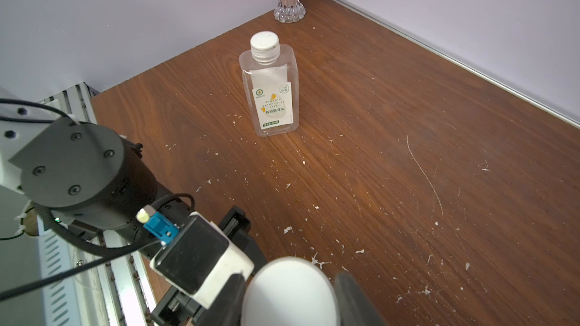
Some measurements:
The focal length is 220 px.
I need the offset from my fingertips to the white cap at (264, 40) along my own left/right, up/down and forward/back axes. -> 1.0 inches left, 3.6 inches up and 10.9 inches forward
